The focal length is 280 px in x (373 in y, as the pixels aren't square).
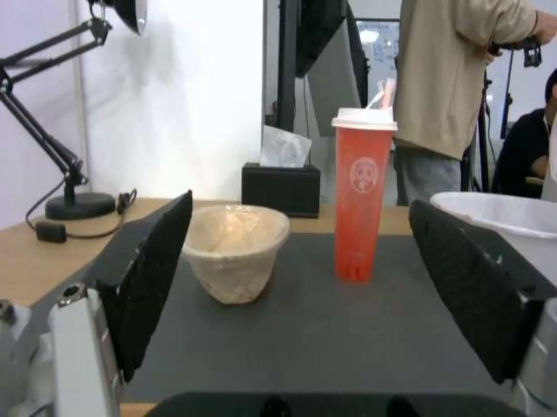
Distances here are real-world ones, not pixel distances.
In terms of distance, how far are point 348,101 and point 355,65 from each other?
0.196 metres

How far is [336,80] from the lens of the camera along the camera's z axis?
178.0 cm

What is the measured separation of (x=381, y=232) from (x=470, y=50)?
0.820 metres

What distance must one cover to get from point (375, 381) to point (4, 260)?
1.885 feet

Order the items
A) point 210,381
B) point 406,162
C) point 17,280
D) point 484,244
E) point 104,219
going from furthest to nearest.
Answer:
point 406,162, point 104,219, point 17,280, point 210,381, point 484,244

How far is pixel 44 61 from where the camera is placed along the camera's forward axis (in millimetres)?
644

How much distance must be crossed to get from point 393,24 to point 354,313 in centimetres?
296.1

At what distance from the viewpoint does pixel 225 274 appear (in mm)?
316

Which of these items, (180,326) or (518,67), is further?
(518,67)

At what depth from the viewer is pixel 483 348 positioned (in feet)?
0.280

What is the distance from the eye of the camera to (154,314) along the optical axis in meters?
0.098

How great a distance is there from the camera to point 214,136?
2.796 feet

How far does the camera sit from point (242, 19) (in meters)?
0.803

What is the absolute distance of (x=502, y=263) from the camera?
80 millimetres

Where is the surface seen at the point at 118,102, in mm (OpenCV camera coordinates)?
(-479, -245, 837)

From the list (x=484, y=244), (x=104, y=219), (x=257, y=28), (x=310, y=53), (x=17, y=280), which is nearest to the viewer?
(x=484, y=244)

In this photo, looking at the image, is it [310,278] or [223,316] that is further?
[310,278]

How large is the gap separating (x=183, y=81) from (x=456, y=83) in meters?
1.016

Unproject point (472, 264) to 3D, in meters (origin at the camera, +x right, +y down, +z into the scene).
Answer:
(0.061, 0.013, 0.087)

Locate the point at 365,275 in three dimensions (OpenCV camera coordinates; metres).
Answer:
(0.131, 0.072, 0.414)

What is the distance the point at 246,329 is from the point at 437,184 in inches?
44.89

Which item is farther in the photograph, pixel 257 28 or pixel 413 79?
pixel 413 79

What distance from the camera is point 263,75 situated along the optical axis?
847 mm
